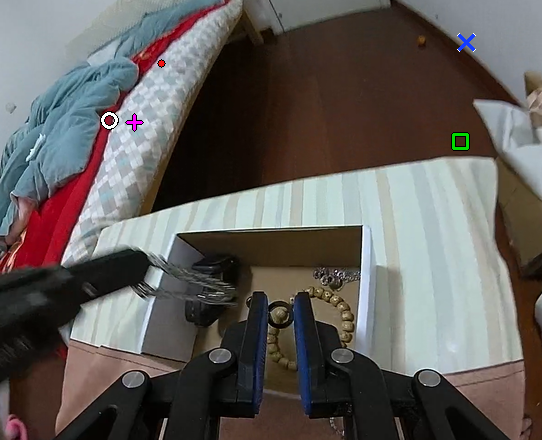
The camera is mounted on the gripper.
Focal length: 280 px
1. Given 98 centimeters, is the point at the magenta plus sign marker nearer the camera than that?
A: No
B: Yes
B
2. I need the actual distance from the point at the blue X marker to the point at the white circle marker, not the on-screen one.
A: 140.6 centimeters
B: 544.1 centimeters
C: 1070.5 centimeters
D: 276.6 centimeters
A
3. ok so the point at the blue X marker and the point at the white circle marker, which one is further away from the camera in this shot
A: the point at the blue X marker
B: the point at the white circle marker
A
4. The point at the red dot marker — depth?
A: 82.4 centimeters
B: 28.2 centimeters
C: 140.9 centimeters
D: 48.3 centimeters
A
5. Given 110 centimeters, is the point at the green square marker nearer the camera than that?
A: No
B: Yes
B
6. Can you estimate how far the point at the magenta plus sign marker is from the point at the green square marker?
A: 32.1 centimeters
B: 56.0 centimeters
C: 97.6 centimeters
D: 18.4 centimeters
C
